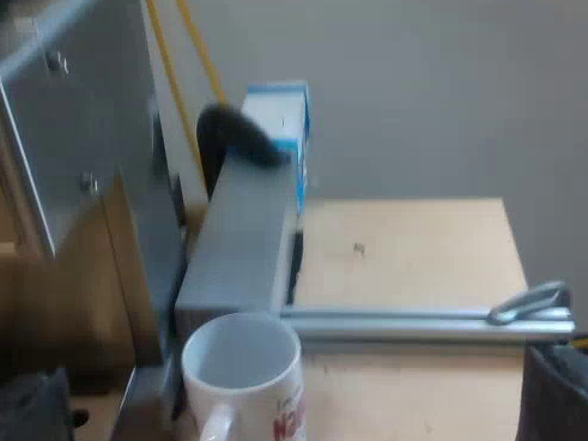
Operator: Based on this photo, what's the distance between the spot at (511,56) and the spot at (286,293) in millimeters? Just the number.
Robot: 531
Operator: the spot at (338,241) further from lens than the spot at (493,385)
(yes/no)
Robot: Yes.
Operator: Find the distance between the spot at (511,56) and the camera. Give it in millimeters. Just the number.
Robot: 1007
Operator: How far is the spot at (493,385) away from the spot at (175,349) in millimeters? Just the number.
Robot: 249
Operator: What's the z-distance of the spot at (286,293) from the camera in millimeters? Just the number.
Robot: 675
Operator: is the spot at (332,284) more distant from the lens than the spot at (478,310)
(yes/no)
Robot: Yes.
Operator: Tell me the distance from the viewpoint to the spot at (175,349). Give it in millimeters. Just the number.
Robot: 557
